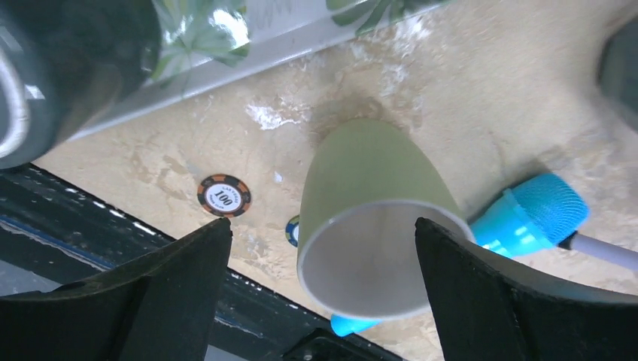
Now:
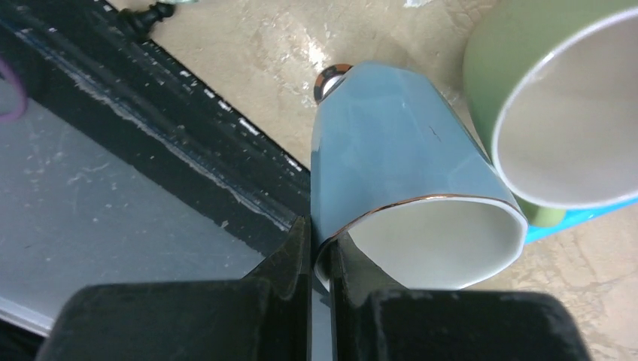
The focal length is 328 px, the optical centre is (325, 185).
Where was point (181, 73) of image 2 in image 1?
[68, 190]
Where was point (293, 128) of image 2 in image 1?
[187, 226]
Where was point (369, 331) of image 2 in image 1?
on the gripper
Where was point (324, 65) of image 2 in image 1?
[203, 175]
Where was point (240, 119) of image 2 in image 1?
[134, 223]
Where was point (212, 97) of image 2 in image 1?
[103, 207]
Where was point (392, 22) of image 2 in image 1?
[254, 140]
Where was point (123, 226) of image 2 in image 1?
hidden
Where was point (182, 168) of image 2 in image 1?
[85, 269]
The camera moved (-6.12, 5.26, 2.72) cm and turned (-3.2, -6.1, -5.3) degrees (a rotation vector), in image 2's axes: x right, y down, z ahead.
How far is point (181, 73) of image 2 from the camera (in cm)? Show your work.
In image 1: (68, 190)
Lens distortion: small
Corrected for the turn = (68, 190) rotated by (3.2, 6.1, 5.3) degrees = (121, 151)
Parallax in y = 151 - 73 = 78 px
Pixels from centre = 151 - 185 = -34 px
Depth = (focal length × move down - pixels from centre × move ahead) / parallax = (328 × 5.26 - (-34) × 2.72) / 78 = (1725.28 - (-92.48)) / 78 = 1817.76 / 78 = 23.3 cm
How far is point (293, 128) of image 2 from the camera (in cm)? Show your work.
In image 1: (187, 226)
Lens distortion: small
Corrected for the turn = (187, 226) rotated by (3.2, 6.1, 5.3) degrees = (225, 196)
Parallax in x = 225 - 293 = -68 px
Pixels from centre = 225 - 325 = -100 px
Depth = (focal length × move right - pixels from centre × move ahead) / parallax = (328 × (-6.12) - (-100) × 2.72) / (-68) = (-2007.36 - (-272)) / (-68) = -1735.36 / (-68) = 25.5 cm
